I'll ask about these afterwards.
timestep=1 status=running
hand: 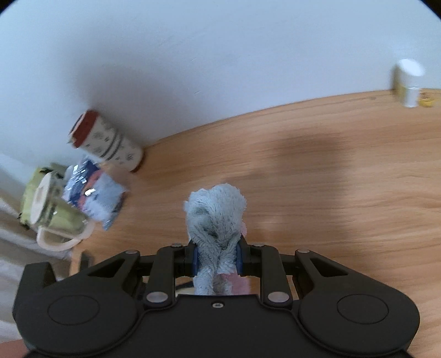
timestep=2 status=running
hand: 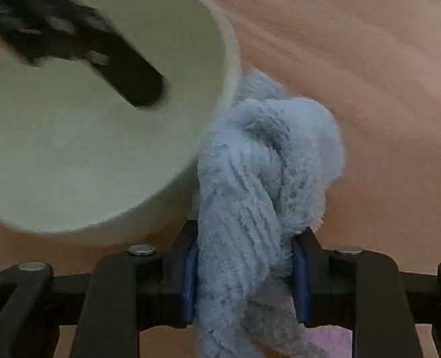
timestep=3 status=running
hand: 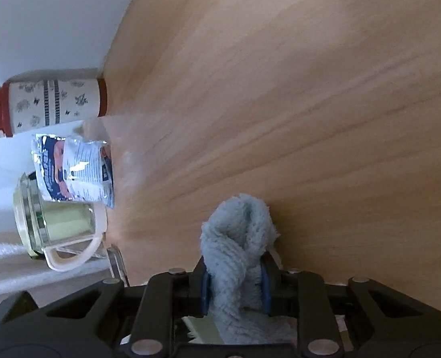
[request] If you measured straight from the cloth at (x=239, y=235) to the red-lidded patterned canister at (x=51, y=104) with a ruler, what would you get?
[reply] Roughly 15.9 inches in a straight line.
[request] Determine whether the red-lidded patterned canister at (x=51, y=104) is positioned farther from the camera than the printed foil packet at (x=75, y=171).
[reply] No
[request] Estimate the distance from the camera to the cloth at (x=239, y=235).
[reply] Its depth is about 4.8 inches.
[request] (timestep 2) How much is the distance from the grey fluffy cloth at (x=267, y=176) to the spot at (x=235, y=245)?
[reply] I get 0.8 inches.
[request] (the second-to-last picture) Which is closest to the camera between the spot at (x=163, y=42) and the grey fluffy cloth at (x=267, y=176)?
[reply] The grey fluffy cloth at (x=267, y=176) is closest.
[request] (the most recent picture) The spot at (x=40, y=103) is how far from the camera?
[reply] Approximately 15.1 inches.
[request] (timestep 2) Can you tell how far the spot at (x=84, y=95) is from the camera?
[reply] 9.3 inches, roughly.
